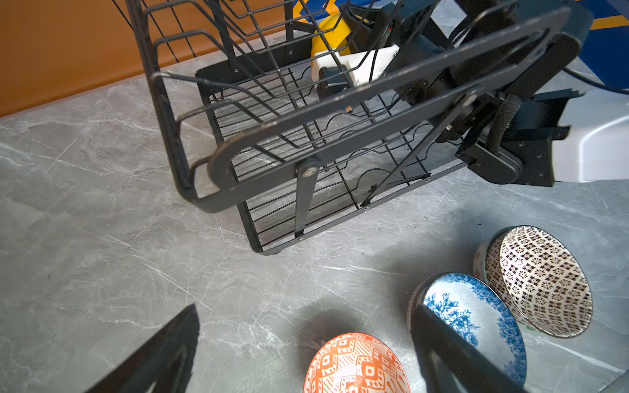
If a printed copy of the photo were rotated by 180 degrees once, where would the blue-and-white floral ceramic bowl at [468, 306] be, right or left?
left
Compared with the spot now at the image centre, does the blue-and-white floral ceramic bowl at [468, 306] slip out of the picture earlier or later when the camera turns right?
later
